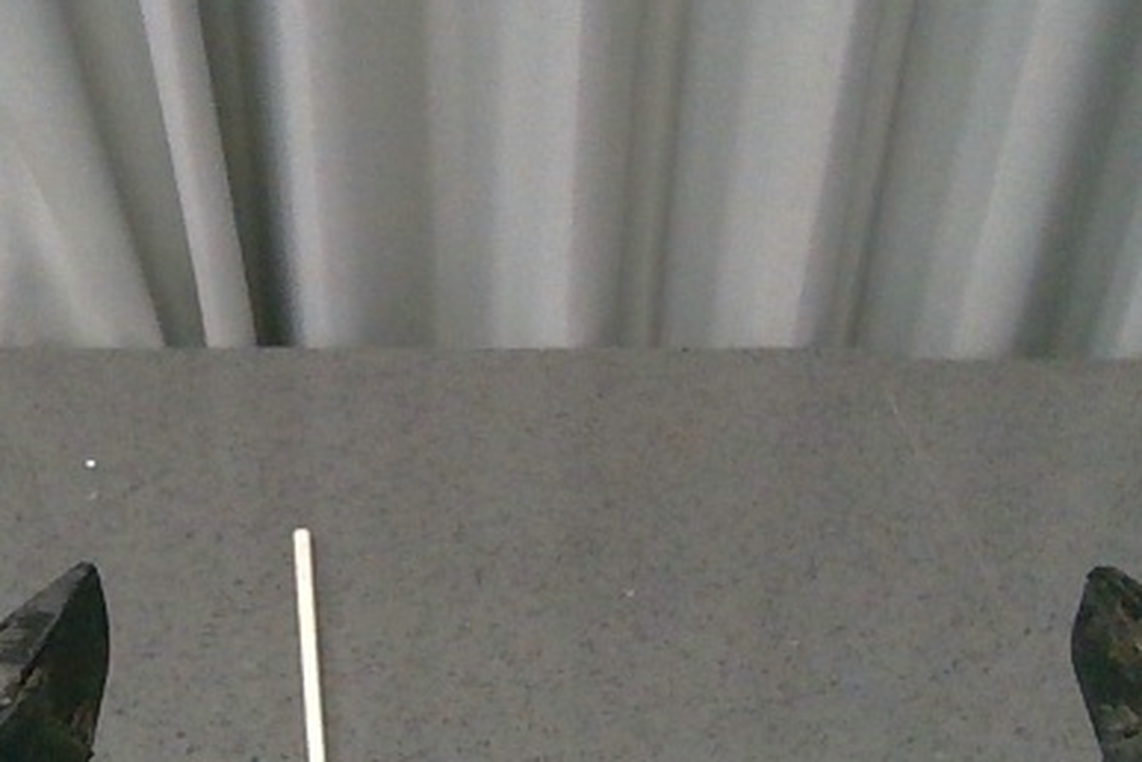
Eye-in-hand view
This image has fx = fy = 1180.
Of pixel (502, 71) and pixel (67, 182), pixel (502, 71) is higher.
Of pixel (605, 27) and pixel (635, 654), pixel (605, 27) is higher.
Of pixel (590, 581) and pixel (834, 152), pixel (590, 581) is lower.
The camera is 14 inches above the work surface.
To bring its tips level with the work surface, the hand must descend 11 inches.
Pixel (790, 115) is 5 inches above the work surface.
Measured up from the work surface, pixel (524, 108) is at 5 inches.
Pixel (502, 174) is 4 inches above the work surface.
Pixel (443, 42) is 7 inches above the work surface.
